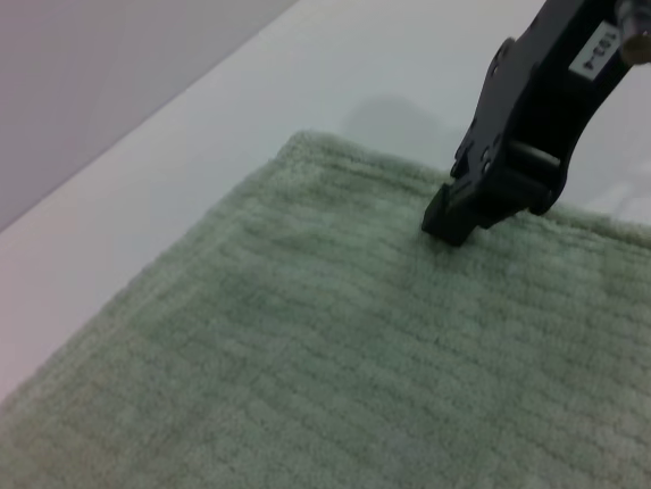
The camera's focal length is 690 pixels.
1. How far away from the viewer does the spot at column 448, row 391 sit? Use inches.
9.9 in
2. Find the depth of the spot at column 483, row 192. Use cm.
24.2 cm
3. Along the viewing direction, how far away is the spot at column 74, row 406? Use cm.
27.6 cm
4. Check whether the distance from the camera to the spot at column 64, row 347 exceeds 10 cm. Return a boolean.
True
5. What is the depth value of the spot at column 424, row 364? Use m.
0.262 m
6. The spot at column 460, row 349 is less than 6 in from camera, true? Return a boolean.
False
